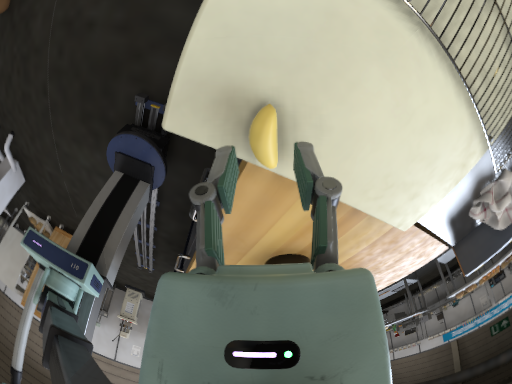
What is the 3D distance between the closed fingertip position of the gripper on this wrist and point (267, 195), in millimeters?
135

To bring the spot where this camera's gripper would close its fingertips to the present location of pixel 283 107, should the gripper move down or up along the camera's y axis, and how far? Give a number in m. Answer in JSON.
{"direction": "up", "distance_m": 0.053}

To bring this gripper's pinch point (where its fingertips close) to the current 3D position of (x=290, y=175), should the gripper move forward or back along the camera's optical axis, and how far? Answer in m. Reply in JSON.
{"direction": "forward", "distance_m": 0.065}

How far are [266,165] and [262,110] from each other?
5.0 centimetres

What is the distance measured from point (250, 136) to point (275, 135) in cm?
2.0

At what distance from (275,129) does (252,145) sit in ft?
0.075

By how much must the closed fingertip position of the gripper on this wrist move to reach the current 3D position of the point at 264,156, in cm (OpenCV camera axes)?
(0.1, -1.4, 2.9)

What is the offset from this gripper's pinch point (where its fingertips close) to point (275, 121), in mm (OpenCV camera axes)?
(9, -39, 13)

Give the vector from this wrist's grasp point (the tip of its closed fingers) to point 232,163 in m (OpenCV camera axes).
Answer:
(-0.022, -0.003, -0.006)

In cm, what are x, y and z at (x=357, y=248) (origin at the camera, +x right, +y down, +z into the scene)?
(21.3, 11.8, 37.0)

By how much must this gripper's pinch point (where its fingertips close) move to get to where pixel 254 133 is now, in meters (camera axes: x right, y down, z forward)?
(-0.008, -0.030, 0.016)

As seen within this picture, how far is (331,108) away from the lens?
0.149 meters

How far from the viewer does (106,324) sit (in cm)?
321.7

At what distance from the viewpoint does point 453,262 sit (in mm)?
3009

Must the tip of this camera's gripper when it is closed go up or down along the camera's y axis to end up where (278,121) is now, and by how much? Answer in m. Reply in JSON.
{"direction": "up", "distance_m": 0.043}

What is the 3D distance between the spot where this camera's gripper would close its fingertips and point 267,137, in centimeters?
3.0

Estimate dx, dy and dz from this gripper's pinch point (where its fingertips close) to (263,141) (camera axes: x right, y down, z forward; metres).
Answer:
(-0.001, -0.024, 0.017)

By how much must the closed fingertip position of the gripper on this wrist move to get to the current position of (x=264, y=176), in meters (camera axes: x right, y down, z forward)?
(0.004, -0.003, 0.111)

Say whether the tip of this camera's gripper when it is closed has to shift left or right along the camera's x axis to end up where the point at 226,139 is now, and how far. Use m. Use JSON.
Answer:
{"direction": "left", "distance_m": 0.033}

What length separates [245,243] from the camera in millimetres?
355
